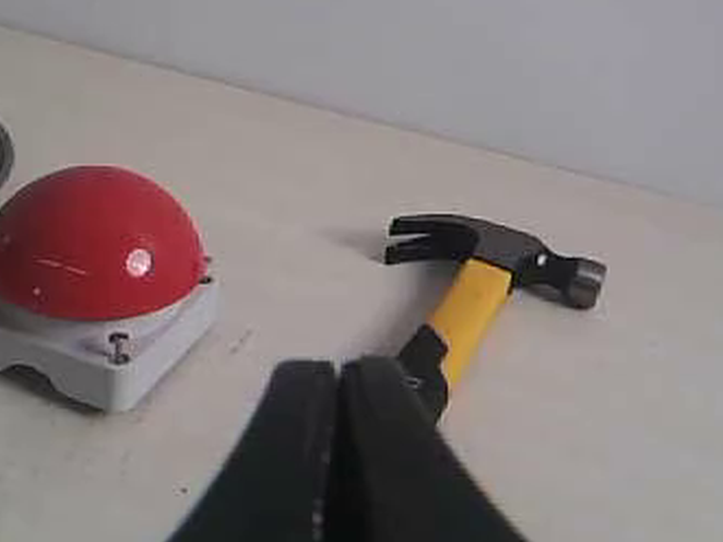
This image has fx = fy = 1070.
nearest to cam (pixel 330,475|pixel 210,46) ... Pixel 330,475
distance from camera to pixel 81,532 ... 0.38 m
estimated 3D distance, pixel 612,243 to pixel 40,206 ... 0.34 m
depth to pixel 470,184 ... 0.66 m
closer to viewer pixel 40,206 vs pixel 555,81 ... Pixel 40,206
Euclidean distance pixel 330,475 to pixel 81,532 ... 0.31 m
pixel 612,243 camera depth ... 0.63 m
